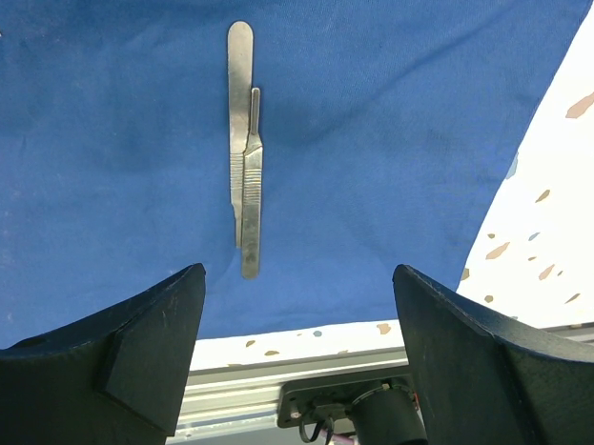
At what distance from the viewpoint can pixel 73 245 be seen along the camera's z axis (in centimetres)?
20.5

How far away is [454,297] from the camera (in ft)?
0.345

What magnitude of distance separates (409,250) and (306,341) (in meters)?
0.120

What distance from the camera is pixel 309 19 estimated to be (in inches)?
6.43

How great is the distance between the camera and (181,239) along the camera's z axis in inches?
8.59

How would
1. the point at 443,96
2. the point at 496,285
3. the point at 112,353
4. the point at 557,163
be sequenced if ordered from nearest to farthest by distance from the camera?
the point at 112,353 < the point at 443,96 < the point at 557,163 < the point at 496,285

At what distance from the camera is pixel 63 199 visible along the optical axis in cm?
18.9

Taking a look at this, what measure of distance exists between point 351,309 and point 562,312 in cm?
25.4

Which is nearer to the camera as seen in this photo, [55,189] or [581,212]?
[55,189]

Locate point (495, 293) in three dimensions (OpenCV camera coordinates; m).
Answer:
(0.181, 0.065, 0.336)

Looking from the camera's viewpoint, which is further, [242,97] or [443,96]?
[443,96]

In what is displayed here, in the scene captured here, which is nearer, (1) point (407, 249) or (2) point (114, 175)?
(2) point (114, 175)

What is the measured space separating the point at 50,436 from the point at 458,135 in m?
0.222

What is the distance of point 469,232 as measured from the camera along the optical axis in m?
0.265

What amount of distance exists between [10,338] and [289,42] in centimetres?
24.3

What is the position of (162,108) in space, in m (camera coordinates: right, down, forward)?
(-0.062, -0.053, 0.173)

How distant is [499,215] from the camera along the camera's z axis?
275 millimetres

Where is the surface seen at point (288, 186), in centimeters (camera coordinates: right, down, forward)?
(-0.5, -2.1, 21.4)

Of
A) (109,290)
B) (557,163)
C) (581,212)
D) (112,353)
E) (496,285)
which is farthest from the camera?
(496,285)

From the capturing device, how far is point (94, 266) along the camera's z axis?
21.6 cm

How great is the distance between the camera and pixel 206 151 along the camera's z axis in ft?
0.626

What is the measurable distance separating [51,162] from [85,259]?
0.061 m
